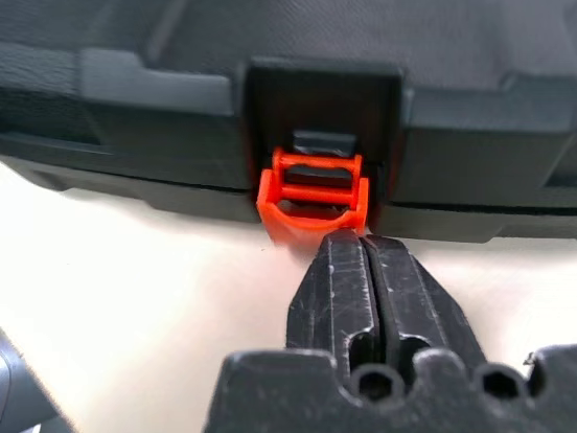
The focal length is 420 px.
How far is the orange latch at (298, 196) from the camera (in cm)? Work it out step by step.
Real span: about 2.6 cm
Edge pixels: (259, 193), (367, 203)
Apparent span = sqrt((367 - 259)^2 + (203 - 193)^2) = 108 px
Distance = focal length * real span / apparent span = 420 * 2.6 / 108 = 10.1 cm
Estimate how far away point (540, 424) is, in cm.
4.5
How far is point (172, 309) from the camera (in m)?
0.120
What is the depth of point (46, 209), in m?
0.135
